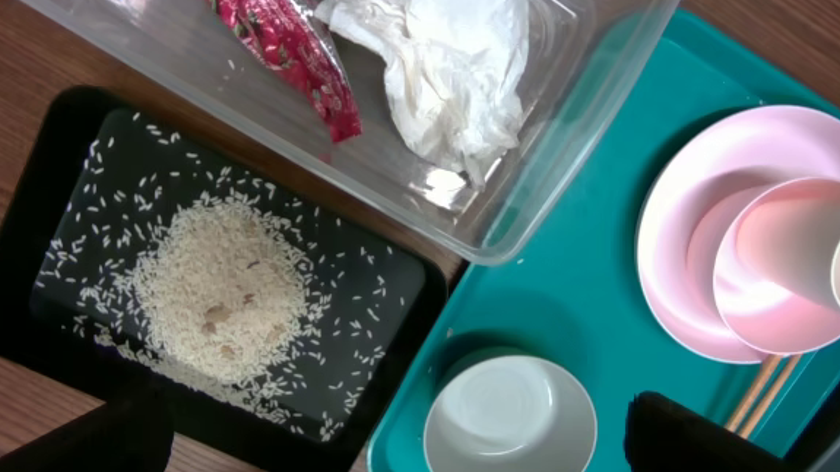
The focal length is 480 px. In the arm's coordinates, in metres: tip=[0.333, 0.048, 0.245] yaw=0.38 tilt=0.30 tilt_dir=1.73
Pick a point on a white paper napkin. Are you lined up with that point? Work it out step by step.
White paper napkin: pixel (444, 66)
Spot straight below the gripper: (377, 230)
Offset right in the picture ~ 0.041 m
Offset up in the picture ~ 0.108 m
Picture right, in the arm's axes = (cos(yaw), sin(yaw)) = (cos(0.38), sin(0.38)) = (0.929, 0.371)
Picture up, in the arm's axes = (-sin(yaw), cos(yaw)) = (-0.371, 0.929)
Move = offset right * picture right + offset up * picture up = 0.041 * (0.929, 0.371) + 0.108 * (-0.371, 0.929) = (-0.002, 0.116) m
New position = tip + move = (0.333, 0.048) + (-0.002, 0.116) = (0.331, 0.164) m
Distance to move = sqrt((-0.002)**2 + 0.116**2) = 0.116 m
Lined up (within 0.02 m)? 0.116 >= 0.02, so no
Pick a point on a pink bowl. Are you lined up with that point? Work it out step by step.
Pink bowl: pixel (773, 272)
Spot straight below the gripper: (377, 230)
Offset right in the picture ~ 0.265 m
Offset up in the picture ~ -0.021 m
Picture right, in the arm's axes = (cos(yaw), sin(yaw)) = (cos(0.38), sin(0.38)) = (0.929, 0.371)
Picture up, in the arm's axes = (-sin(yaw), cos(yaw)) = (-0.371, 0.929)
Move = offset right * picture right + offset up * picture up = 0.265 * (0.929, 0.371) + (-0.021) * (-0.371, 0.929) = (0.254, 0.079) m
New position = tip + move = (0.333, 0.048) + (0.254, 0.079) = (0.587, 0.127) m
Distance to move = sqrt(0.254**2 + 0.079**2) = 0.266 m
Lined up (within 0.02 m)? 0.266 >= 0.02, so no
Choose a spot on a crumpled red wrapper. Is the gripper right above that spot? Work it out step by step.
Crumpled red wrapper: pixel (285, 44)
Spot straight below the gripper: (377, 230)
Offset right in the picture ~ -0.057 m
Offset up in the picture ~ 0.120 m
Picture right, in the arm's axes = (cos(yaw), sin(yaw)) = (cos(0.38), sin(0.38)) = (0.929, 0.371)
Picture up, in the arm's axes = (-sin(yaw), cos(yaw)) = (-0.371, 0.929)
Move = offset right * picture right + offset up * picture up = -0.057 * (0.929, 0.371) + 0.120 * (-0.371, 0.929) = (-0.097, 0.090) m
New position = tip + move = (0.333, 0.048) + (-0.097, 0.090) = (0.236, 0.138) m
Distance to move = sqrt((-0.097)**2 + 0.090**2) = 0.132 m
Lined up (within 0.02 m)? 0.132 >= 0.02, so no
